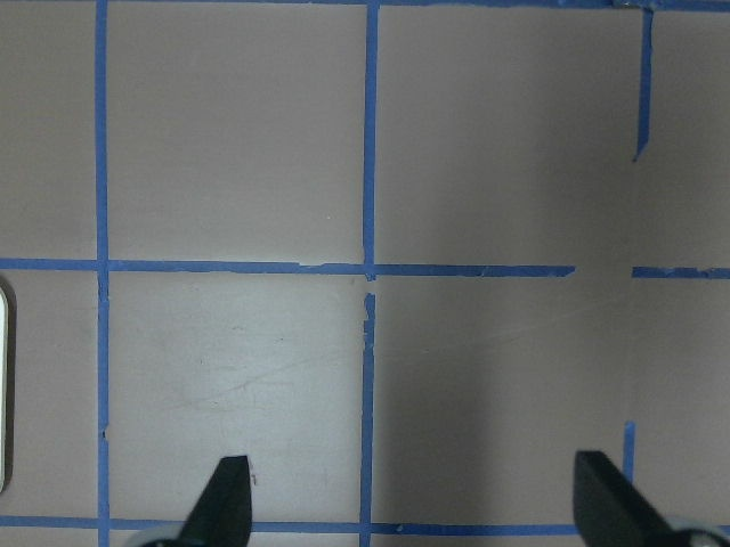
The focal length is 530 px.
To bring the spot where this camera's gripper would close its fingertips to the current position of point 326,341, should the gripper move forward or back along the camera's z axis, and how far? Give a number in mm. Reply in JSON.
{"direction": "forward", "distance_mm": 321}

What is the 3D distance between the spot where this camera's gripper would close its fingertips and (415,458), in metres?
0.35

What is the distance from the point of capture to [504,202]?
1.563 feet

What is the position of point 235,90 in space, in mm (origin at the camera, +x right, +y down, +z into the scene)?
(-118, -165, 471)

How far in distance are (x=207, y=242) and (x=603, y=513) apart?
1.359ft

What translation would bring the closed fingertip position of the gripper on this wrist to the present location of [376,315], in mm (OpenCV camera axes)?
(-4, -22, 320)

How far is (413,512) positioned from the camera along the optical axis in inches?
19.23

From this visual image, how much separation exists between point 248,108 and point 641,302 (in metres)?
0.40

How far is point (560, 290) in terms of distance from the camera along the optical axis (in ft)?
1.57

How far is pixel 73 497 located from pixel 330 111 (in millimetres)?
426

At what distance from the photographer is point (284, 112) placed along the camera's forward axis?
472 millimetres

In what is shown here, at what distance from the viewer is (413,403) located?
0.48m

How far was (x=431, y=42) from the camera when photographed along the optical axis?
470 millimetres

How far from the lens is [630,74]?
47.1cm

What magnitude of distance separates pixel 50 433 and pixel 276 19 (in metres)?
0.43

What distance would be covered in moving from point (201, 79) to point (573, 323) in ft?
1.31

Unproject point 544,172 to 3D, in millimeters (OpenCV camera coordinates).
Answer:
(158, -93, 475)

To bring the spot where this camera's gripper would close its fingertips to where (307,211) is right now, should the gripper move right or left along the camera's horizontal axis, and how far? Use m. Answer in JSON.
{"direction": "left", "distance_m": 0.067}

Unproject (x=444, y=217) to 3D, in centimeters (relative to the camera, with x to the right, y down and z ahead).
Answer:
(6.9, -5.3, 47.7)

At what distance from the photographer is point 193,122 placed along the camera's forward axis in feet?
1.55

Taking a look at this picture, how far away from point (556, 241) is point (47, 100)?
0.47 m

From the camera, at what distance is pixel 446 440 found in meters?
0.49
